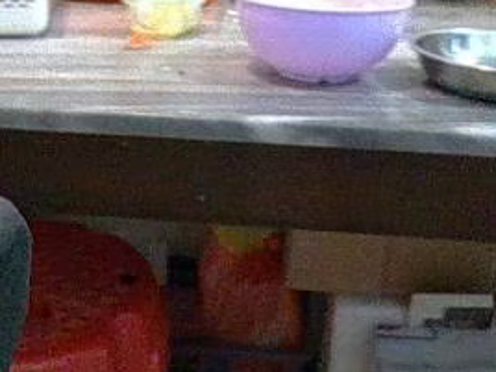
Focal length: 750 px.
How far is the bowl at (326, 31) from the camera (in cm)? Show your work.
Real size ~ 11.8 cm
Opposite edges: (243, 31), (400, 31)
Size in the image = 400 - 243 = 157 px
Distance from the camera = focal length * real size / size in the image = 750 * 11.8 / 157 = 56.4 cm
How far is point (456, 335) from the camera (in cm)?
104.8
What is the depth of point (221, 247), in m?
1.125
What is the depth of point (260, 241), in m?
1.104
